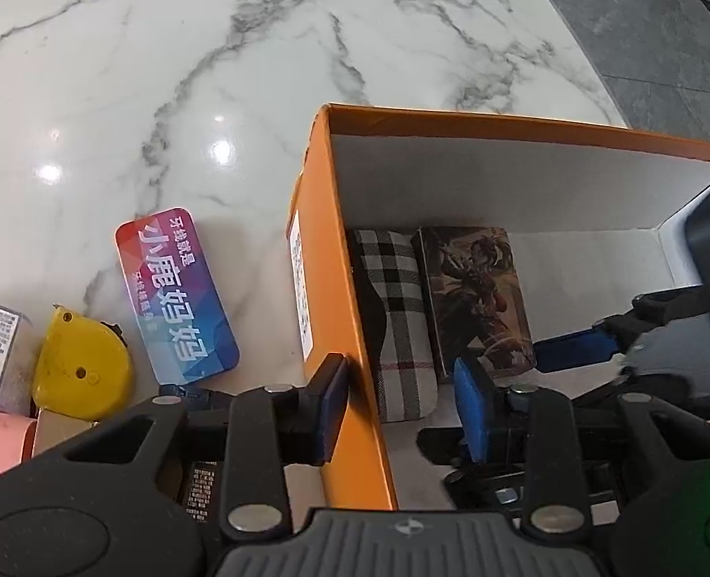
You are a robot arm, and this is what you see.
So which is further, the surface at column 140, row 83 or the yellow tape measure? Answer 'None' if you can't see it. surface at column 140, row 83
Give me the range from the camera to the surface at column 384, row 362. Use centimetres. 25.4
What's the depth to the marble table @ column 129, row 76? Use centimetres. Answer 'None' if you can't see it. 31.3
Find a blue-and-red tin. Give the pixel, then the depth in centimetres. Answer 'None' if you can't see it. column 174, row 296, 25.1 centimetres
